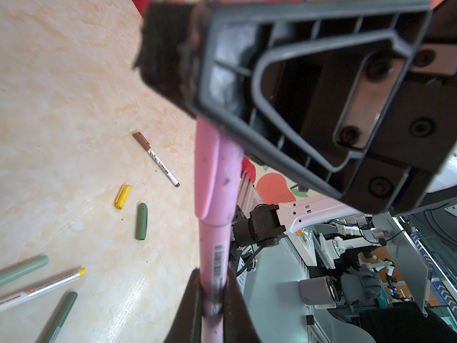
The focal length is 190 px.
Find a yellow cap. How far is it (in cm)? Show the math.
Pixel: (125, 191)
Endpoints: (117, 208), (128, 185)
Span in pixels = sqrt((128 - 117)**2 + (208 - 185)**2) = 25 px
Real span ~ 4.0 cm
Depth = focal length * real span / span in pixels = 190 * 4.0 / 25 = 30.4 cm
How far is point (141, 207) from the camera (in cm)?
33.8
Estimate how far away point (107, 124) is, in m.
0.36
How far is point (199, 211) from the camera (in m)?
0.07
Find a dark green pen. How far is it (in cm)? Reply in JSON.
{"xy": [60, 318], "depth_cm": 20.6}
